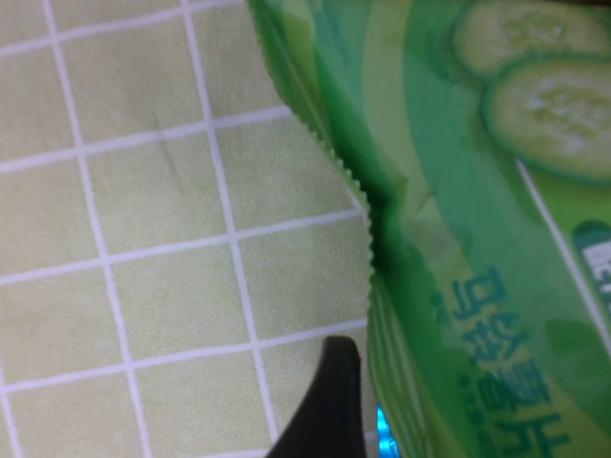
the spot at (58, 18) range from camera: 202 millimeters
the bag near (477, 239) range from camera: 98 millimeters
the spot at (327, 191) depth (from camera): 198 millimeters
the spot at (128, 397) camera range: 205 millimeters
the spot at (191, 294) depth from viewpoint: 202 millimeters
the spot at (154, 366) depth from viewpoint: 204 millimeters
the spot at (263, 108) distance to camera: 199 millimeters
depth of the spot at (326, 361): 99 millimeters
